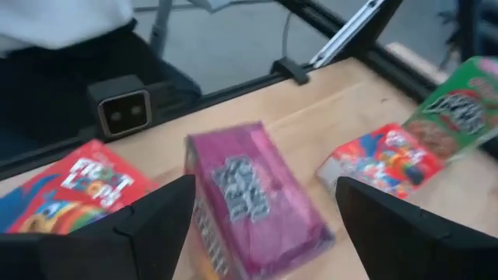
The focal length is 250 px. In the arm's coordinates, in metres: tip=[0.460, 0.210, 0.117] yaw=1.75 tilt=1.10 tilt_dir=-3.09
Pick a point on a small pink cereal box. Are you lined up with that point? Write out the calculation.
Small pink cereal box: at (253, 206)
Where the gripper would land, going straight down: (270, 186)
Offset right in the picture ~ -0.008 m
Offset up in the picture ~ -0.010 m
Picture right, in the arm's axes = (cos(yaw), sin(yaw)) = (cos(1.75), sin(1.75)) = (-0.178, 0.984)
Picture up, in the arm's axes = (-sin(yaw), cos(yaw)) = (-0.984, -0.178)
Move = offset right * picture right + offset up * picture up = -0.008 * (-0.178, 0.984) + (-0.010) * (-0.984, -0.178) = (0.011, -0.006) m
New position = tip + move = (0.460, 0.210) + (0.011, -0.006) = (0.471, 0.204) m
Length of the move = sqrt(0.011**2 + (-0.006)**2) = 0.013 m
Lined up (within 0.02 m)? 0.013 < 0.02, so yes
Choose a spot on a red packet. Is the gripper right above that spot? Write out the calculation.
Red packet: at (74, 187)
Where the gripper would land, going straight down: (270, 186)
Offset right in the picture ~ -0.112 m
Offset up in the picture ~ 0.031 m
Picture right, in the arm's axes = (cos(yaw), sin(yaw)) = (cos(1.75), sin(1.75)) = (-0.178, 0.984)
Picture up, in the arm's axes = (-sin(yaw), cos(yaw)) = (-0.984, -0.178)
Move = offset right * picture right + offset up * picture up = -0.112 * (-0.178, 0.984) + 0.031 * (-0.984, -0.178) = (-0.011, -0.116) m
New position = tip + move = (0.460, 0.210) + (-0.011, -0.116) = (0.449, 0.094) m
Length of the move = sqrt((-0.011)**2 + (-0.116)**2) = 0.117 m
Lined up (within 0.02 m)? 0.117 >= 0.02, so no
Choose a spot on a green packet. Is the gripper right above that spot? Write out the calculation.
Green packet: at (459, 105)
Where the gripper would land, going straight down: (270, 186)
Offset right in the picture ~ 0.256 m
Offset up in the picture ~ 0.170 m
Picture right, in the arm's axes = (cos(yaw), sin(yaw)) = (cos(1.75), sin(1.75)) = (-0.178, 0.984)
Picture up, in the arm's axes = (-sin(yaw), cos(yaw)) = (-0.984, -0.178)
Move = offset right * picture right + offset up * picture up = 0.256 * (-0.178, 0.984) + 0.170 * (-0.984, -0.178) = (-0.213, 0.222) m
New position = tip + move = (0.460, 0.210) + (-0.213, 0.222) = (0.247, 0.432) m
Length of the move = sqrt((-0.213)**2 + 0.222**2) = 0.308 m
Lined up (within 0.02 m)? 0.308 >= 0.02, so no
